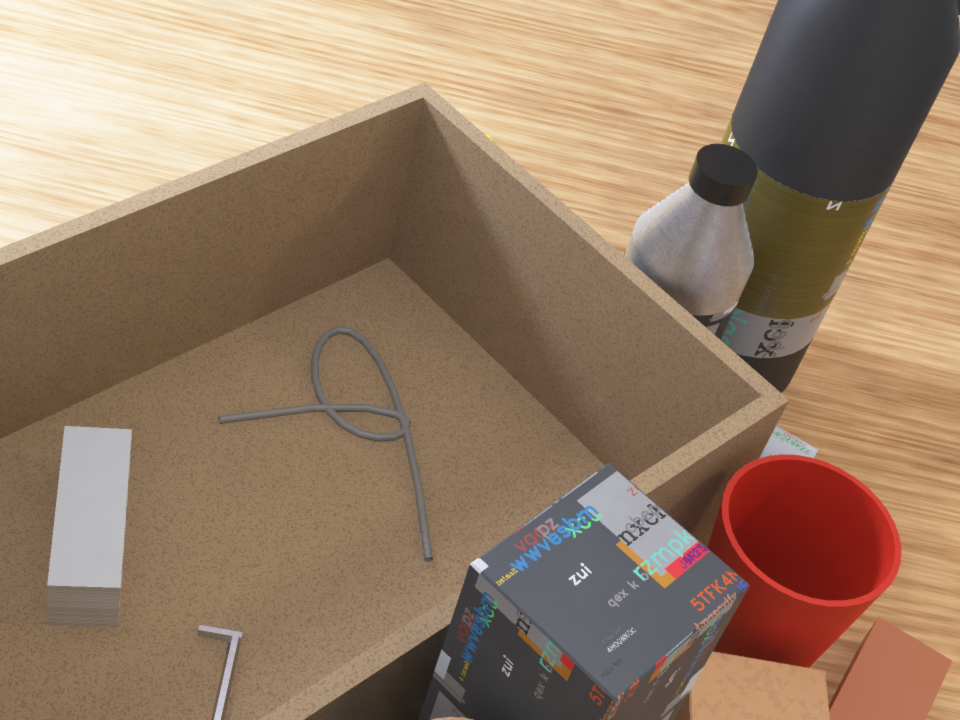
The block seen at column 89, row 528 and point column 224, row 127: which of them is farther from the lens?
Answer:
Point column 224, row 127
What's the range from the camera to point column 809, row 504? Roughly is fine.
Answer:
0.73m
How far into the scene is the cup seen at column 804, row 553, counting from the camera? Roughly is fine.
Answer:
0.74m
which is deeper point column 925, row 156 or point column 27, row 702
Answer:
Point column 925, row 156
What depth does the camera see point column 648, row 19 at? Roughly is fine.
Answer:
1.12m
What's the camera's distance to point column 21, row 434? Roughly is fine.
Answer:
0.76m
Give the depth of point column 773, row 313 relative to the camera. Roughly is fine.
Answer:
0.82m
